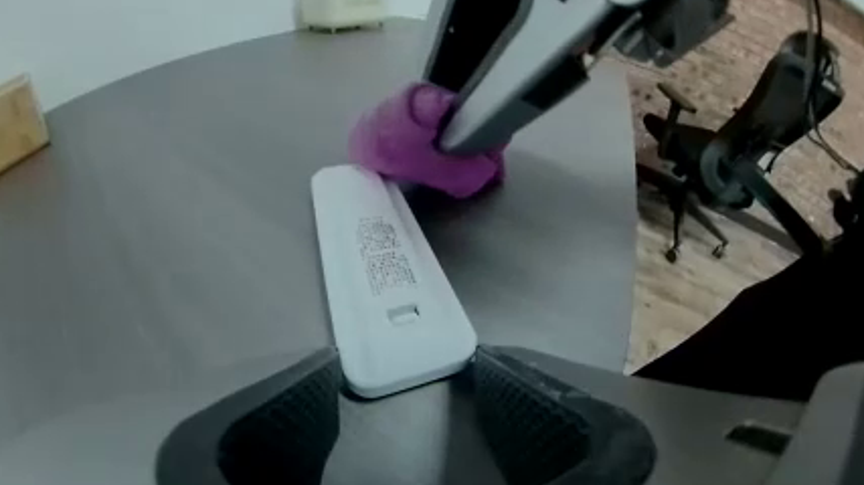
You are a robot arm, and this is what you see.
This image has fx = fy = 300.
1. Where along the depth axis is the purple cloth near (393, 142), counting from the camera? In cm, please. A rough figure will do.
Around 15 centimetres.
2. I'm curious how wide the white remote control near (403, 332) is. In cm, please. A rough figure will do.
Around 4 centimetres.
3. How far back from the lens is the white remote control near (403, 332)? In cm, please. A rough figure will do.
Around 10 centimetres.
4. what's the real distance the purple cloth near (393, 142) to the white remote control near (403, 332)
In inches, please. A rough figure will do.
Around 3 inches.
